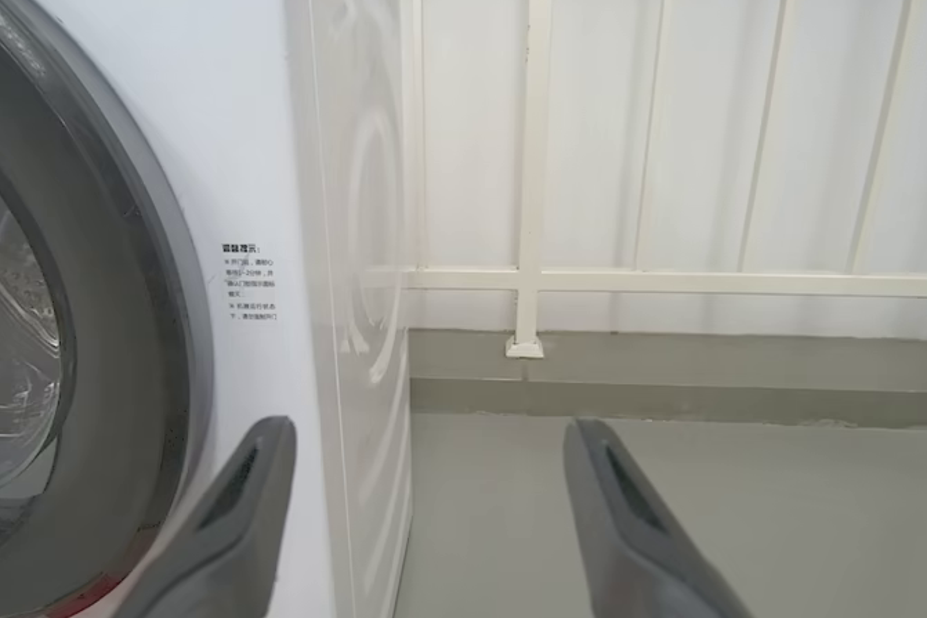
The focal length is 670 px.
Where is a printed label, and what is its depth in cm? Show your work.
Location: (252, 304)
Edges: (247, 242), (252, 321)
Apparent span = sqrt((252 - 247)**2 + (321 - 242)**2) = 79 px
Real span ~ 4.7 cm
Distance = focal length * real span / apparent span = 670 * 4.7 / 79 = 39.9 cm
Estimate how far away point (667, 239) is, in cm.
133.0
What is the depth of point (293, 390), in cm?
42.4
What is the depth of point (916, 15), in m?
1.096
